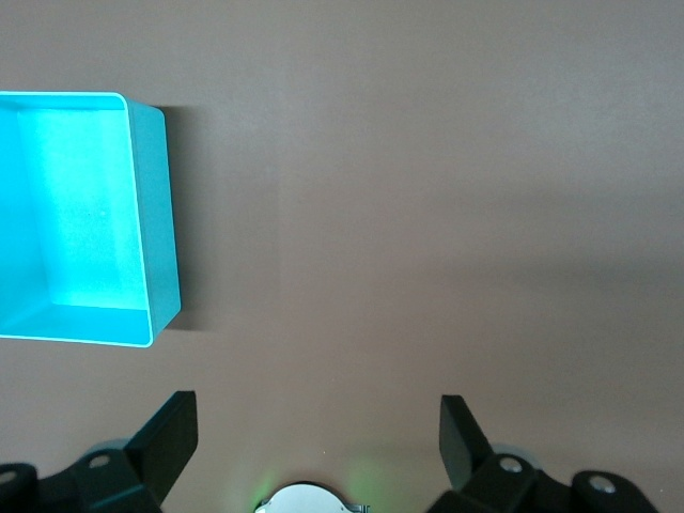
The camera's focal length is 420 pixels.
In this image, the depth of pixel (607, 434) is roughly 632 mm.
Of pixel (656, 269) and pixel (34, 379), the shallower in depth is pixel (656, 269).
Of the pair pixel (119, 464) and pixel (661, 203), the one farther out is pixel (661, 203).
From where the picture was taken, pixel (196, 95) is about 557 mm away.
